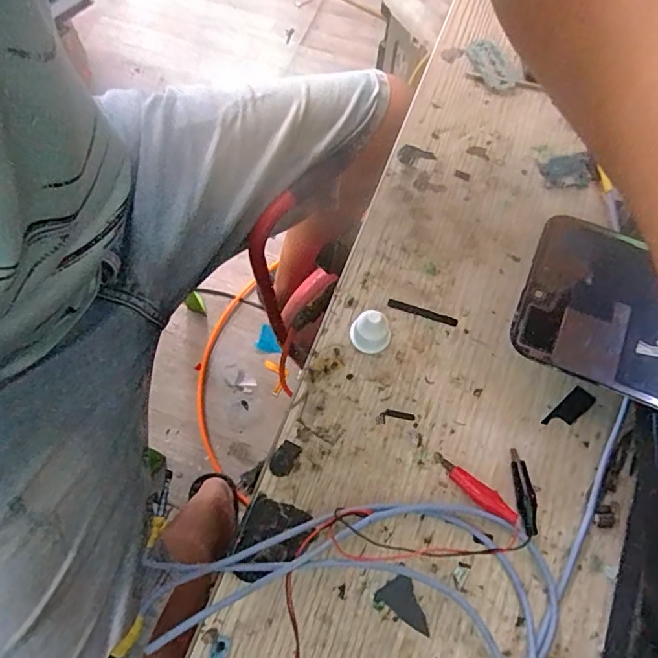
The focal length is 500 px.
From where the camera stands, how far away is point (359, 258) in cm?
26.9

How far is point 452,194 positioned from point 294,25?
1275 millimetres

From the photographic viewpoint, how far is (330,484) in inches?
9.05

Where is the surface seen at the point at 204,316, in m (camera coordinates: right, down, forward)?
(-0.260, -0.026, 1.054)

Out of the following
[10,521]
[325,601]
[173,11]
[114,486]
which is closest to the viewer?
[325,601]

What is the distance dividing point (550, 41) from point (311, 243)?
579mm

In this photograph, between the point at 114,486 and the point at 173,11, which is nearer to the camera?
the point at 114,486

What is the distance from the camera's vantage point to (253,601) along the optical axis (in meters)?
0.21

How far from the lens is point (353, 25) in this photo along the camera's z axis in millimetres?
1294

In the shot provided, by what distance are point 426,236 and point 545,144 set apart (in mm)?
96

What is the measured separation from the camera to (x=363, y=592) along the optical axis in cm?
21.5

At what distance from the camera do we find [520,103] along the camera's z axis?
303 mm

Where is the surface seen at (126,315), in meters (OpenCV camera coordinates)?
(-0.196, -0.014, 0.490)

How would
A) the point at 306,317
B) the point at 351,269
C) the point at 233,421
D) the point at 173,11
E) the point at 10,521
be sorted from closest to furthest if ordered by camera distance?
the point at 351,269, the point at 10,521, the point at 306,317, the point at 233,421, the point at 173,11

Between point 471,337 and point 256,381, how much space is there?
2.586 ft

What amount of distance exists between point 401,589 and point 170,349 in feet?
2.92

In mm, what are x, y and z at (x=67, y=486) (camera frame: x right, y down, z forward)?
(-225, 136, 434)

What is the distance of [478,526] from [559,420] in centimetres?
6.5

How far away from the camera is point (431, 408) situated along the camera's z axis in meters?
0.24

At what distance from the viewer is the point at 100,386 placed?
473 millimetres

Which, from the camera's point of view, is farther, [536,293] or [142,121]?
[142,121]

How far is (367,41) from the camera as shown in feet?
4.17
